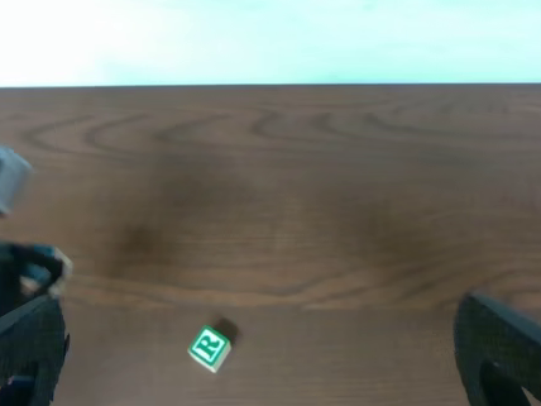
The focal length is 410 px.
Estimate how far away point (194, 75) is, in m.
0.667
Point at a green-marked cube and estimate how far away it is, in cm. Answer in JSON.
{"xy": [210, 348], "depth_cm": 39.6}
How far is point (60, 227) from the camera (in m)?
0.509
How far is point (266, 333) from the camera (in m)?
0.431
